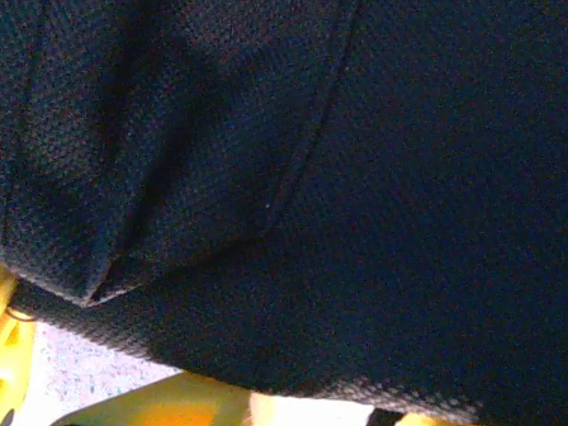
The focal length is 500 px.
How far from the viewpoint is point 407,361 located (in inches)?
2.86

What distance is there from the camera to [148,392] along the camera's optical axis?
7.6 cm

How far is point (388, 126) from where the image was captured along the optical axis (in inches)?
3.00

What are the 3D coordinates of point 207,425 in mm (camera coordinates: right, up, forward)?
(-10, -29, 70)

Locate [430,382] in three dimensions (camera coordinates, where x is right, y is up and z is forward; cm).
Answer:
(2.1, -2.4, 7.1)

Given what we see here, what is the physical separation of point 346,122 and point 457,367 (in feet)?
0.131

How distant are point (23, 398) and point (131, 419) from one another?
0.060 meters

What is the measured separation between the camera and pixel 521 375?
0.223 ft

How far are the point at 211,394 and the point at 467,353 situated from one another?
0.124 ft

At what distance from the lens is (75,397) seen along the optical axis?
27.4cm

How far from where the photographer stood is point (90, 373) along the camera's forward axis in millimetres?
264

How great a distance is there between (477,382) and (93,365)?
23.5 cm

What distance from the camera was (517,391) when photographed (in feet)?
0.221

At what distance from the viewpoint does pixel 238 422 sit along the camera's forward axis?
67 millimetres

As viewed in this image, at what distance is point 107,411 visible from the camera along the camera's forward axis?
0.234ft

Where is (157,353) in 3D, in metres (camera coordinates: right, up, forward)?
(-0.021, -0.023, 0.085)
